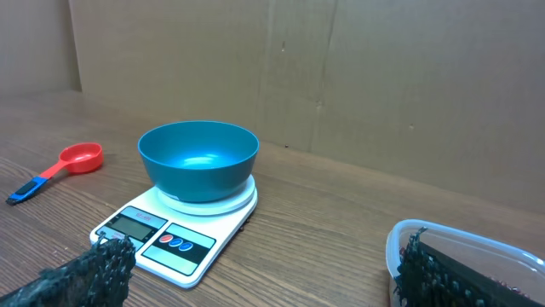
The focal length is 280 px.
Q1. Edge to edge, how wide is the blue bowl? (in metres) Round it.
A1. 0.14 meters

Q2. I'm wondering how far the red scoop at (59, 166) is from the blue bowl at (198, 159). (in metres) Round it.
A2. 0.22 meters

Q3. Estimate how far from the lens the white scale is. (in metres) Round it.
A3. 0.33 meters

